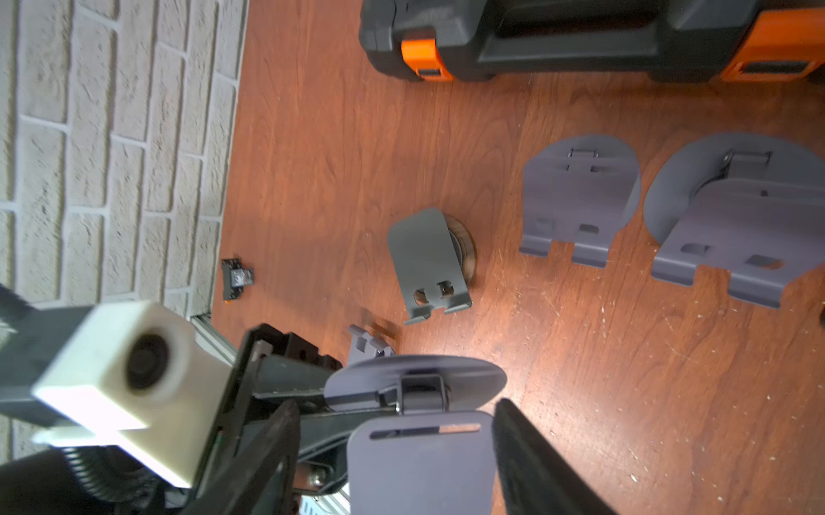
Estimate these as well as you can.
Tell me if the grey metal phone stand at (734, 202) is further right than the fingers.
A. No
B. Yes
B.

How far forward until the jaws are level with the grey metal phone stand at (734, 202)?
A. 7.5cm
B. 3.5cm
A.

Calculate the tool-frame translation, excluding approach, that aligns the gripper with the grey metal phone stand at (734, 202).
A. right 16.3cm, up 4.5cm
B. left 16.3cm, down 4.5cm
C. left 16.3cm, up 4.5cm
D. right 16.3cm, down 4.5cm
A.

